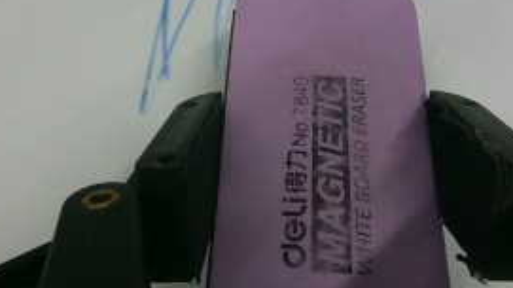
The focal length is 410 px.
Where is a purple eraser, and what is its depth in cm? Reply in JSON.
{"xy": [328, 266], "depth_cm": 7.6}
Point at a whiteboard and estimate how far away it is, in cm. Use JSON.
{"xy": [55, 38], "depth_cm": 14.9}
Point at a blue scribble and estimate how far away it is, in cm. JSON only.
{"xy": [163, 33], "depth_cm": 14.8}
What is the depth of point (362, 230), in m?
0.08
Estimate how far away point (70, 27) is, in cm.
15.0
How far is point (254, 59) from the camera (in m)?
0.10
